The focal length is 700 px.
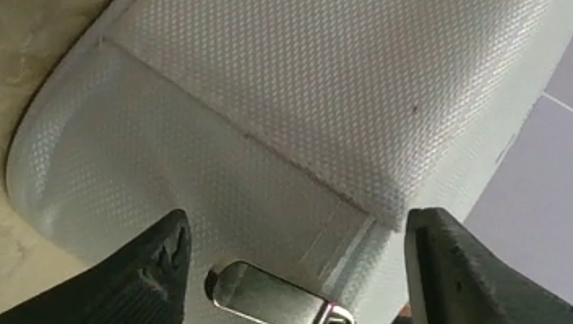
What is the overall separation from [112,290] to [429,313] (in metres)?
0.063

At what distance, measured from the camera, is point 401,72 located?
0.155 metres

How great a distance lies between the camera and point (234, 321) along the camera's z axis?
0.157 meters

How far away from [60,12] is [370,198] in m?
0.081

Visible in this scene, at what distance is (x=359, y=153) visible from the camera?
0.501ft

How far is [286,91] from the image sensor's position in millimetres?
157

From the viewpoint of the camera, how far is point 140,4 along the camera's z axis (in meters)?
0.166

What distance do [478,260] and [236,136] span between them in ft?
0.212

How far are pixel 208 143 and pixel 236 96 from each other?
12 mm

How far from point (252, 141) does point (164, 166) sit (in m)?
0.021

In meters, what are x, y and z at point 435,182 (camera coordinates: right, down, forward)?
(0.036, 0.005, 0.166)

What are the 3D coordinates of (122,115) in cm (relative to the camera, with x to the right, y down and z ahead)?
(-3.7, -1.1, 16.2)

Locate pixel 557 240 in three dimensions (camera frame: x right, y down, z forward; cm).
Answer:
(38.6, 11.1, 97.1)

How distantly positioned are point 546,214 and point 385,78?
0.901 metres

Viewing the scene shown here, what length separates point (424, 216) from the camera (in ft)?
0.461

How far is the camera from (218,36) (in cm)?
16.1

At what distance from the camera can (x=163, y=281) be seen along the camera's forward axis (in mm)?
127

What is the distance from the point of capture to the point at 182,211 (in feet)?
0.507
